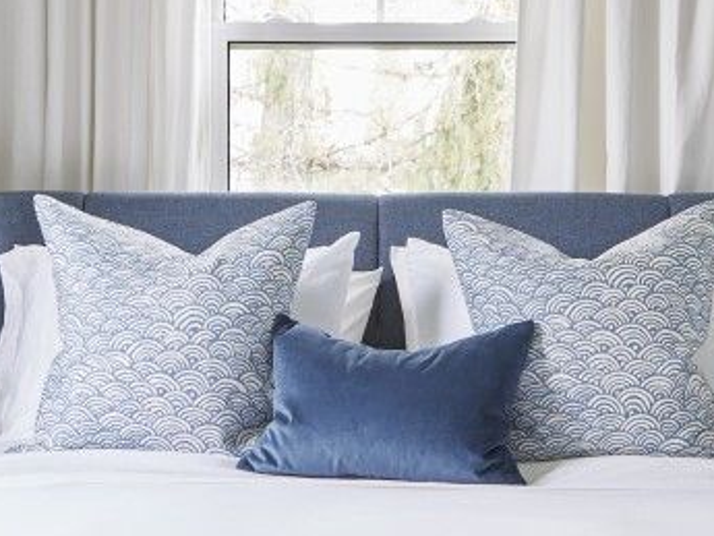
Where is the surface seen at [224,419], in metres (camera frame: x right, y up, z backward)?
(-0.24, -0.28, -3.11)

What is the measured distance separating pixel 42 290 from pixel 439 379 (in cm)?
94

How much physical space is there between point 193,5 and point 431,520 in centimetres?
180

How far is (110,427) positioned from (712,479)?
108 centimetres

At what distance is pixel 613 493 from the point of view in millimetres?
2734

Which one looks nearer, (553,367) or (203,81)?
(553,367)

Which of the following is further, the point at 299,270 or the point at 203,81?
the point at 203,81

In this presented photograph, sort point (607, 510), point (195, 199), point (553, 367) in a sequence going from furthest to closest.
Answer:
1. point (195, 199)
2. point (553, 367)
3. point (607, 510)

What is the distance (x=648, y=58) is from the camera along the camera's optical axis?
3.87 meters

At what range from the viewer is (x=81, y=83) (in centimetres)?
389

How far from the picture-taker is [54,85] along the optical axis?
3.88 meters

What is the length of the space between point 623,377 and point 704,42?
3.49 feet

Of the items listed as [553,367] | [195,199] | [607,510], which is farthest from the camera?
[195,199]

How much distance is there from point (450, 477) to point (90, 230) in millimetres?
890

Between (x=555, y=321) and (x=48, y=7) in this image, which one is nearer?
(x=555, y=321)

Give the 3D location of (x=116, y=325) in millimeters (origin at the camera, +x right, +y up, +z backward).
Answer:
(-444, -107, -3139)

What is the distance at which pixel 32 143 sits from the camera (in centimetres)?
389

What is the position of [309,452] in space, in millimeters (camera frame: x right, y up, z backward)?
(-83, -321, -2948)

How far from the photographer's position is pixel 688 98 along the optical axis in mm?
3824

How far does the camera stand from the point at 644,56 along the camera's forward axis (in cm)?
386

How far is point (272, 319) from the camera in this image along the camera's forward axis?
126 inches

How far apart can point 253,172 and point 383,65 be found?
41cm

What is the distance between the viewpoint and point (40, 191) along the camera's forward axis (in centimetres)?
387
